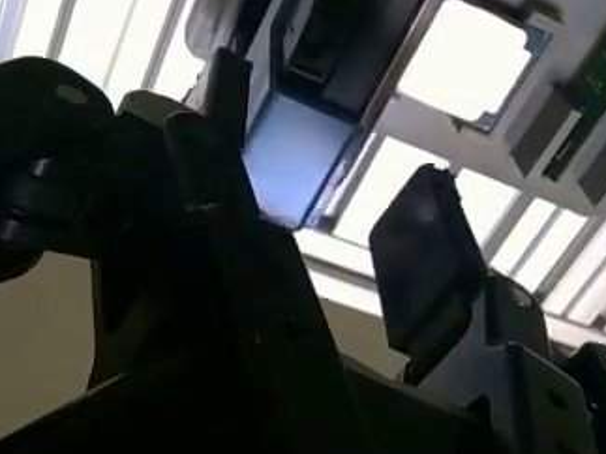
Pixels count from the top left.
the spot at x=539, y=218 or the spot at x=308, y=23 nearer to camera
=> the spot at x=308, y=23
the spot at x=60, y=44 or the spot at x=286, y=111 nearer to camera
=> the spot at x=286, y=111
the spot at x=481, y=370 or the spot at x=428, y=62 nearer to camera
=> the spot at x=481, y=370
